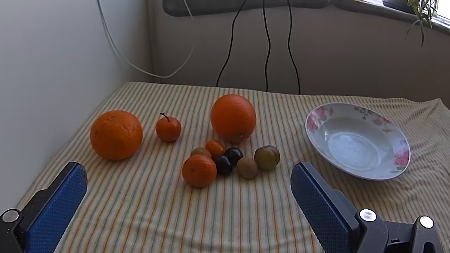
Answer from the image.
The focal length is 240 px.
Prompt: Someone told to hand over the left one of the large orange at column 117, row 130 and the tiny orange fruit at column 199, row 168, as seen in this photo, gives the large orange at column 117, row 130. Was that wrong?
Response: No.

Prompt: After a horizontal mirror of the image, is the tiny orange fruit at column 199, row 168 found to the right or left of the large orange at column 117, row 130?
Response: Left.

